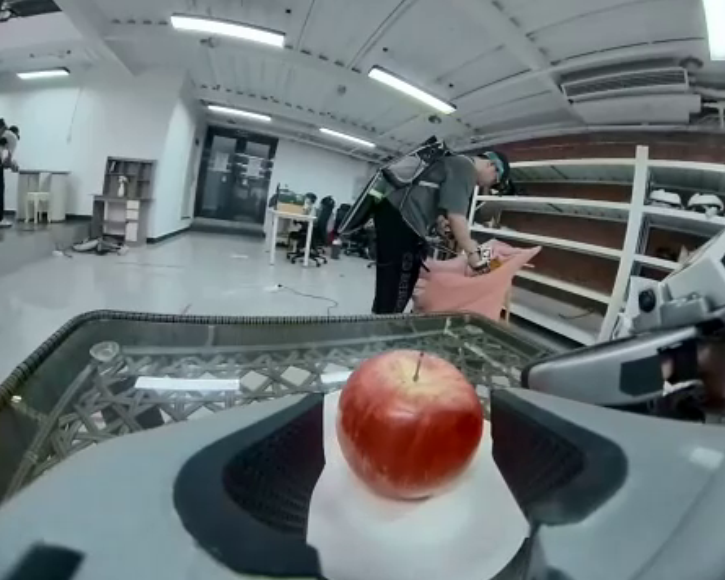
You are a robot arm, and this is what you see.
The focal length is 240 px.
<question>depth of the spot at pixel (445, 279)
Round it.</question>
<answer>1.36m</answer>
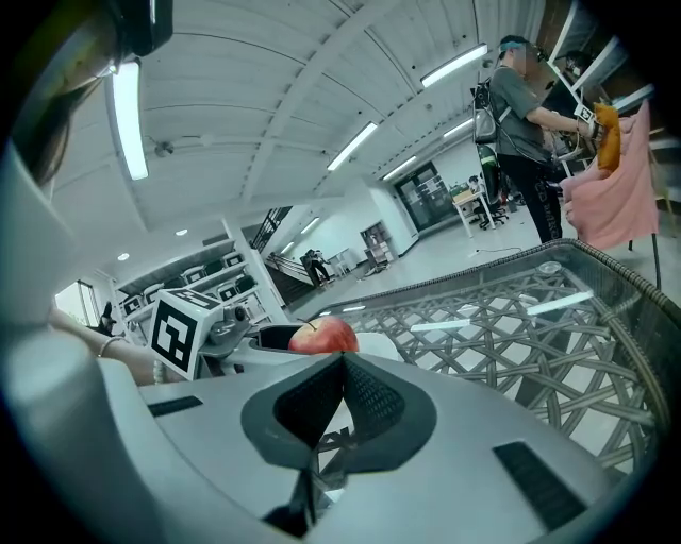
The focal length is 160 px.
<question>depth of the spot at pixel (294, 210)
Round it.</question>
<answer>4.70m</answer>
